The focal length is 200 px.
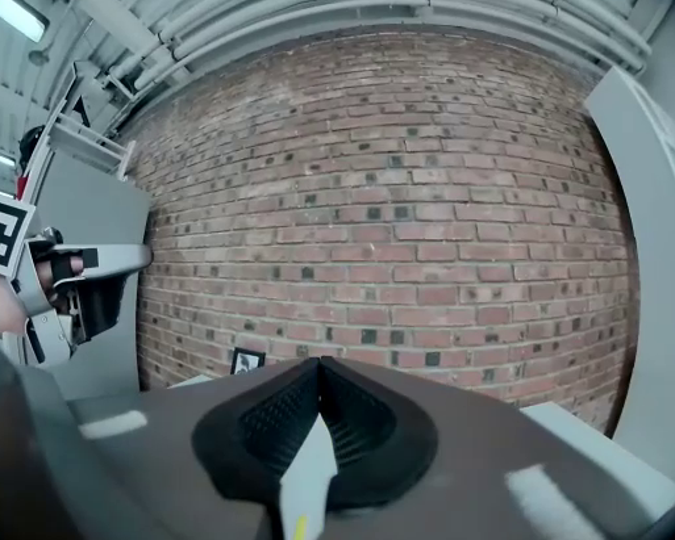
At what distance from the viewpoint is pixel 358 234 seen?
57.4 cm

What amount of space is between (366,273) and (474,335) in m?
0.36

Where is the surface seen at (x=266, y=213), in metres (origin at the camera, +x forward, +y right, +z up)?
(0.630, -0.240, 0.192)

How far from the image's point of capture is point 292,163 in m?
0.63

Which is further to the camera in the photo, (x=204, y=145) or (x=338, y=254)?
(x=204, y=145)

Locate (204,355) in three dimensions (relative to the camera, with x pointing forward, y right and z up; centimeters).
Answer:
(62.5, -49.0, -32.9)

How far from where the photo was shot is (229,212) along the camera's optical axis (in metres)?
0.66

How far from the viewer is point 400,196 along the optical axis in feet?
1.85

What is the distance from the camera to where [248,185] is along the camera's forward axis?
2.150 ft

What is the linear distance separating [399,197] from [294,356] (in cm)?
57.4

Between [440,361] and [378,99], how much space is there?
0.92 m

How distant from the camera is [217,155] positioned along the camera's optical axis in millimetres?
703

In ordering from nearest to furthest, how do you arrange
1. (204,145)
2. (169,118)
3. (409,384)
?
1. (409,384)
2. (204,145)
3. (169,118)

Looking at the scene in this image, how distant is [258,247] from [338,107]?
2.016 ft

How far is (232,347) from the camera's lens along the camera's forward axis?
0.61 meters

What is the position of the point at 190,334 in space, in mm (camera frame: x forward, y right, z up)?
(644, -569, -261)

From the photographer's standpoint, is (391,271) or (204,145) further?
(204,145)

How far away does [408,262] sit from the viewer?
547 millimetres

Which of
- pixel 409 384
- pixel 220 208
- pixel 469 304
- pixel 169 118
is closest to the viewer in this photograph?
pixel 409 384

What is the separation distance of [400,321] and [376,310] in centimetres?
7.1

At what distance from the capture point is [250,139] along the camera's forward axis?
0.68 metres

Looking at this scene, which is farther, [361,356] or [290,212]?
[290,212]

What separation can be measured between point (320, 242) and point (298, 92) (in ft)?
2.29
